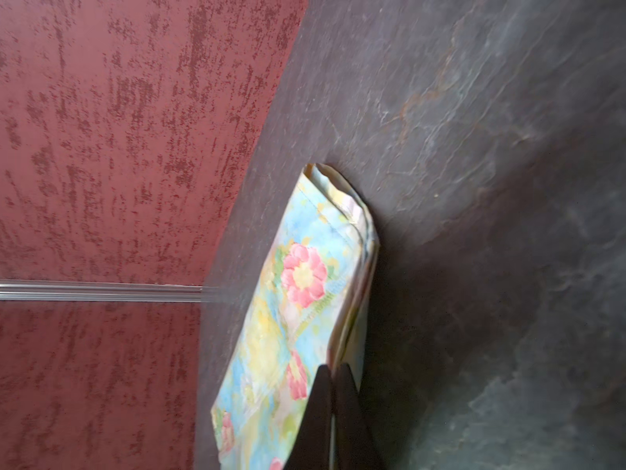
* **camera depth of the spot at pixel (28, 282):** 68.9cm
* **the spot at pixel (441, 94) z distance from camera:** 15.1cm
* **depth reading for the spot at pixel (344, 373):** 8.8cm
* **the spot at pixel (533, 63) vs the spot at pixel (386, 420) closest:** the spot at pixel (533, 63)
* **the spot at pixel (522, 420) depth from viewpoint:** 10.0cm
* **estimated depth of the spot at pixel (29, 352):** 64.1cm
